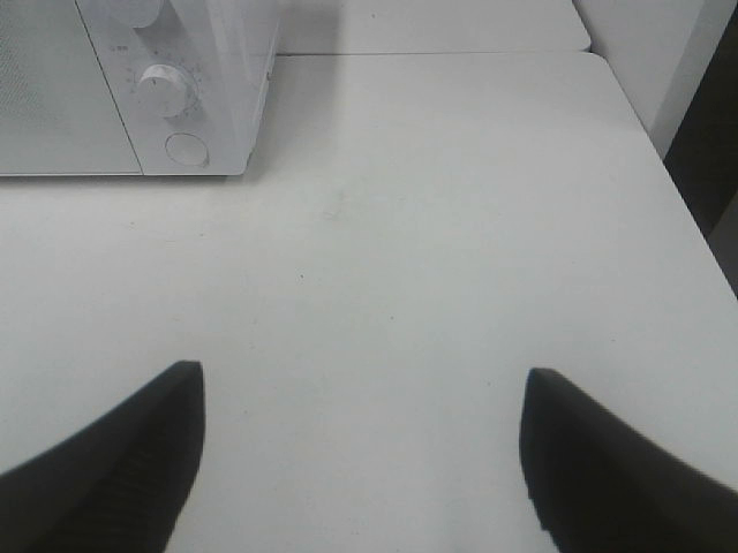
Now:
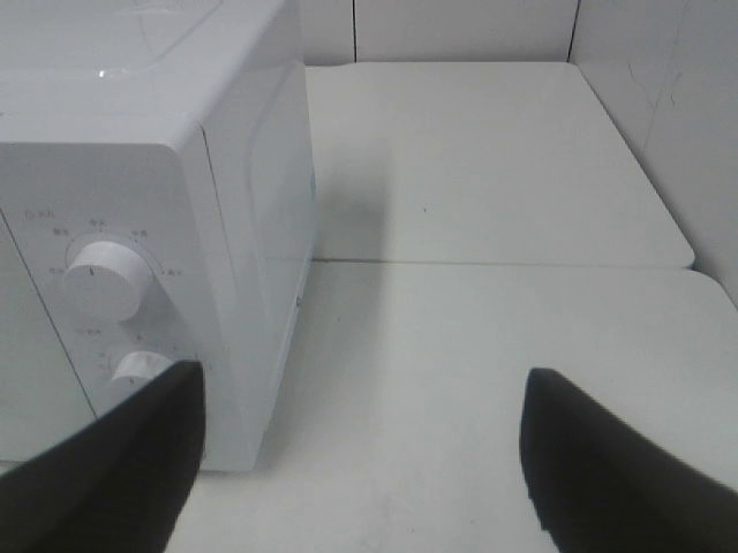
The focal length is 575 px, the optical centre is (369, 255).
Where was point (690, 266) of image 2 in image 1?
[586, 49]
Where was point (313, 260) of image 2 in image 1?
[278, 53]
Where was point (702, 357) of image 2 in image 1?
[580, 105]
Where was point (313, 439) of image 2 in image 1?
[287, 164]
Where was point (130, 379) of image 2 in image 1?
[153, 80]
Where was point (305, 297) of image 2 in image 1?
[274, 79]
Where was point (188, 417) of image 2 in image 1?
on the gripper
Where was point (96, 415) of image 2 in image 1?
[126, 127]
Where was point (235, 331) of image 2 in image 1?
[224, 53]
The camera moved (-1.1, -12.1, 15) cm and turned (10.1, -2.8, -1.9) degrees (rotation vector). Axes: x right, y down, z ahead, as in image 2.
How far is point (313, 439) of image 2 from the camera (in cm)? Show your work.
Same point in image 1: (287, 164)
Lens distortion: small
Without the rotation = (287, 164) rotated by (-10.1, 2.8, 1.9) degrees = (318, 264)
Disparity in y = 264 - 439 = -175 px
Pixels from centre = 264 - 255 = 9 px
Depth = (focal length * move down - pixels from centre * move ahead) / disparity = (575 * (-12.1) - 9 * 15) / (-175) = (-6957.5 - 135) / (-175) = -7092.5 / (-175) = 40.5 cm
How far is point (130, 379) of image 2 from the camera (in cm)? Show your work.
Same point in image 1: (153, 80)
Lens distortion: small
Without the rotation = (153, 80) rotated by (-10.1, 2.8, 1.9) degrees = (196, 182)
Disparity in y = 182 - 379 = -197 px
Pixels from centre = 182 - 255 = -73 px
Depth = (focal length * move down - pixels from centre * move ahead) / disparity = (575 * (-12.1) - (-73) * 15) / (-197) = (-6957.5 - (-1095)) / (-197) = -5862.5 / (-197) = 29.8 cm
